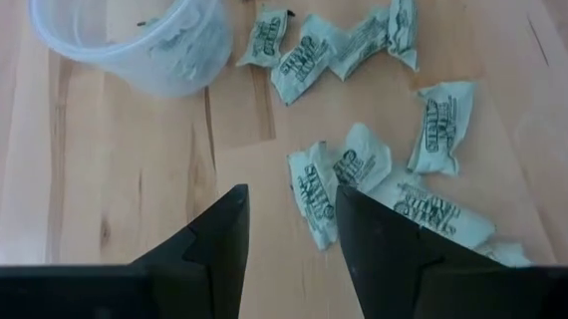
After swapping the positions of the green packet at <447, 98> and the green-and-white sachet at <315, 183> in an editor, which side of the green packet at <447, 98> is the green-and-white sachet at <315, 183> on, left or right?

right

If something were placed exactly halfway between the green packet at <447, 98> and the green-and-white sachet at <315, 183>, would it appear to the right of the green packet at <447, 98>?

no

